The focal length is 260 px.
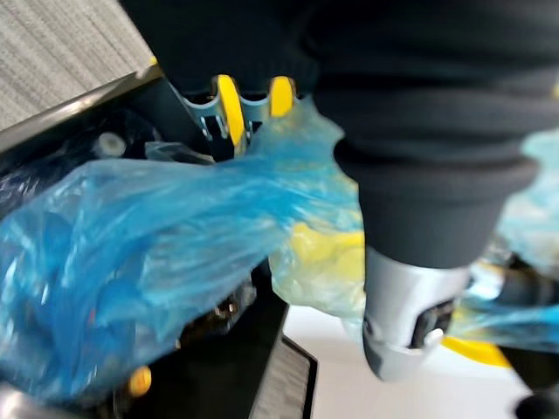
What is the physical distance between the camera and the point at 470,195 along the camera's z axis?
0.182ft

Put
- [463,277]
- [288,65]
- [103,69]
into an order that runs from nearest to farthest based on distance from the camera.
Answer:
[288,65] → [463,277] → [103,69]

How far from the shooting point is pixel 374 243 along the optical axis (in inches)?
3.18

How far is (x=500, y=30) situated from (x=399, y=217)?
0.130 ft

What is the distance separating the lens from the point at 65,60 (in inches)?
20.48

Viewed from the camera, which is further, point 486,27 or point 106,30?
point 106,30

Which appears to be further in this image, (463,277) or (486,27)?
(463,277)

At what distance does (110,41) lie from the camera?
60.0 cm

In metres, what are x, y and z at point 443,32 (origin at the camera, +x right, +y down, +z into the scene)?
(0.022, -0.027, 0.039)

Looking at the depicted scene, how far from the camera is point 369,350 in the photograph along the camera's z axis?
108mm

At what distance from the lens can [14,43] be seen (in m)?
0.452

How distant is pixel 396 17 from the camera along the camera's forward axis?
4.0cm

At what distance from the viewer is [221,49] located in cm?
5.7

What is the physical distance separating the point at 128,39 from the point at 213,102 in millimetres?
745

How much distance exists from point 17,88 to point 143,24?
24.69 inches

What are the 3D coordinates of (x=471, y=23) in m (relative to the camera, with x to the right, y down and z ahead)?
(0.025, -0.027, 0.037)

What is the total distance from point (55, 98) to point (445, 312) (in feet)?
2.289
